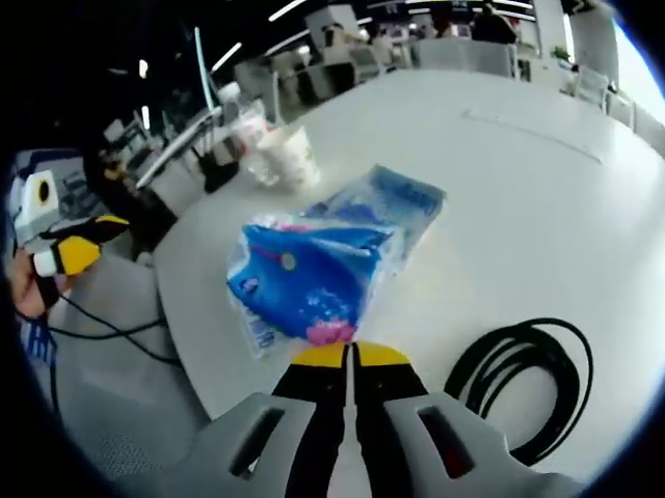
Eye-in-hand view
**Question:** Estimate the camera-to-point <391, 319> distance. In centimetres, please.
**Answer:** 15.1 cm

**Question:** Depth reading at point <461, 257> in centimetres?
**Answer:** 16.2 cm

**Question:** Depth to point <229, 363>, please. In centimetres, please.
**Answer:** 16.2 cm

